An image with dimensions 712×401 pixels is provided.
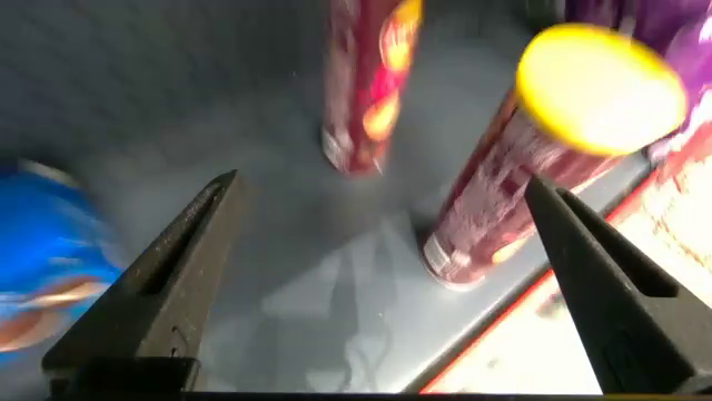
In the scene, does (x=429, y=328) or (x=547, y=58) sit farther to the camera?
(x=429, y=328)

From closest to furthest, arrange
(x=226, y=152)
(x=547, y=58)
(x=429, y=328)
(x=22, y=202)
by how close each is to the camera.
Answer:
1. (x=547, y=58)
2. (x=22, y=202)
3. (x=429, y=328)
4. (x=226, y=152)

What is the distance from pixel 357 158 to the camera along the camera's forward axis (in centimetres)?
35.8

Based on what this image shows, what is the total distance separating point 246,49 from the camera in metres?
0.326

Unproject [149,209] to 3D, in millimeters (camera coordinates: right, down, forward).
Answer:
(-202, 3, 350)

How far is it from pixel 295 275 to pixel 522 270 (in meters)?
0.215

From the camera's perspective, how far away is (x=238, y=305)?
0.306 meters

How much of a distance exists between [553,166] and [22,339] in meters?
0.361

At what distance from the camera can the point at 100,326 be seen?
6.9 centimetres

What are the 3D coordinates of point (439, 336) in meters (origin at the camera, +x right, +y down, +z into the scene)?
(0.071, 0.110, 0.308)

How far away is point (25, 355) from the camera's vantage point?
0.274 m

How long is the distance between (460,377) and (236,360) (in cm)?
18.3

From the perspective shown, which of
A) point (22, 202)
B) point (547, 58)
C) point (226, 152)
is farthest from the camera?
point (226, 152)

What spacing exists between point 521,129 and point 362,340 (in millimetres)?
210

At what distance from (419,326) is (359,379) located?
0.218 ft

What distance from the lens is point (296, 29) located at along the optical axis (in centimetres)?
34.1

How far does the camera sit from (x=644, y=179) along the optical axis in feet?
1.384

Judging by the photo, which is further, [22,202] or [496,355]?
[496,355]

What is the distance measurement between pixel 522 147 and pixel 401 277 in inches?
7.35

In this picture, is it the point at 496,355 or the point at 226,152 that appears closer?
the point at 496,355

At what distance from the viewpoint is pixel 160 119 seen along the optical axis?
326 mm

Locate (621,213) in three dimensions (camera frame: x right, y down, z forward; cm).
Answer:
(29.3, 0.6, 39.5)

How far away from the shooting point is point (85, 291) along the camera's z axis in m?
0.266
